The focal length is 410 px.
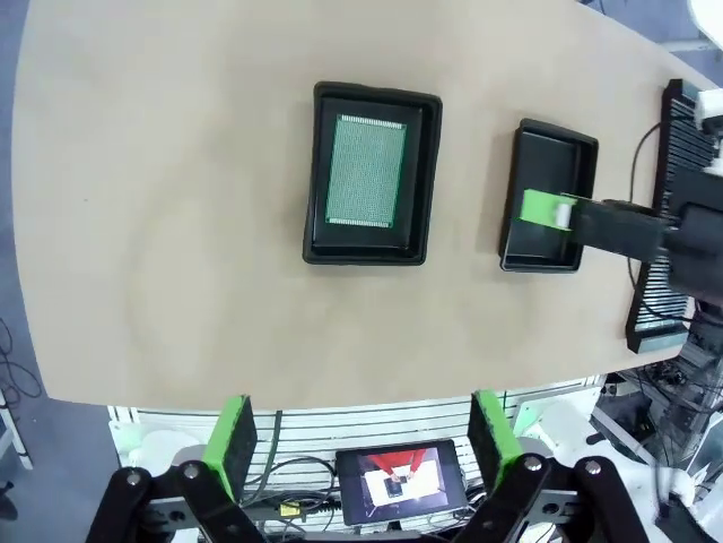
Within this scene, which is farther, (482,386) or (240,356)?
(482,386)

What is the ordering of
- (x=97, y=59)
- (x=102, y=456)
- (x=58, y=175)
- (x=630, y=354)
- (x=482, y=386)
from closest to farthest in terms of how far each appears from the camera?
(x=97, y=59) < (x=58, y=175) < (x=482, y=386) < (x=630, y=354) < (x=102, y=456)

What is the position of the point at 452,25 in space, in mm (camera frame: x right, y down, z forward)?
(106, -294, 406)

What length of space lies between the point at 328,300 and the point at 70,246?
32.0 centimetres

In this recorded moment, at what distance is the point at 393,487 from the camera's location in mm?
698

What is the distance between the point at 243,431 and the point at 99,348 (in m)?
0.424

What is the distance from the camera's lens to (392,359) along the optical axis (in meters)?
0.529

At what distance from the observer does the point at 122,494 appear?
0.083 m

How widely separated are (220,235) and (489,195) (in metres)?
0.325

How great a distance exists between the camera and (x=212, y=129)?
0.391 m

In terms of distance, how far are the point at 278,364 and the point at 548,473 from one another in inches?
17.10

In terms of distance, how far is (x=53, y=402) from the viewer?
1316 mm

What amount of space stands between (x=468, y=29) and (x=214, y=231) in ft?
1.239

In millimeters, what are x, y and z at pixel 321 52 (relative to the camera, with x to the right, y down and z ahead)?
(-43, -239, 389)

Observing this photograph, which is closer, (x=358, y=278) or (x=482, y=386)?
(x=358, y=278)

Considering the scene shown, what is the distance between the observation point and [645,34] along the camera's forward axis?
4.573 ft

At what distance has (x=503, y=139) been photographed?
466 millimetres

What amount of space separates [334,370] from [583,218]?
0.359 m

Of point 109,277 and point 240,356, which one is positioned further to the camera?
point 240,356

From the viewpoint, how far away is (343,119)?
1.369 ft

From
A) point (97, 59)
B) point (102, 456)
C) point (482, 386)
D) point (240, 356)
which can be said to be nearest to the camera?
point (97, 59)

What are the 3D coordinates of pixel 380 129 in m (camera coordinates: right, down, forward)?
(0.020, -0.162, 0.430)

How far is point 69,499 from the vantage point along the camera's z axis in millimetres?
1484
